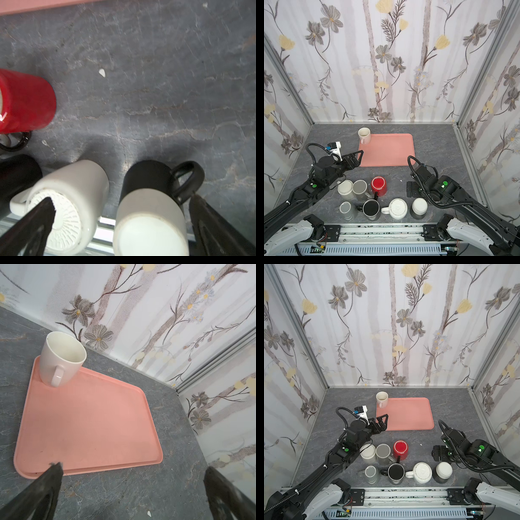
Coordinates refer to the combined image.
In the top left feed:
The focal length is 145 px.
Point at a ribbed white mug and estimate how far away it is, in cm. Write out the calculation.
Position in the image: (79, 188)
Opposite edges: (47, 175), (91, 239)
Size in the image = √((91 − 47)² + (239 − 175)²) = 78 px
True size ≈ 8.8 cm
Depth = focal length × true size ÷ size in the image = 145 × 8.8 ÷ 78 = 16.4 cm
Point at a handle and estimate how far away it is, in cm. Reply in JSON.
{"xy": [189, 181], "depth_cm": 15.8}
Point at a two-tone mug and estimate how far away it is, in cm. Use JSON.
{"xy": [150, 210], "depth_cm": 13.0}
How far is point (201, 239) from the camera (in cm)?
8.2
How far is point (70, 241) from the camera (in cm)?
16.5
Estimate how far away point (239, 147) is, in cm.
19.8
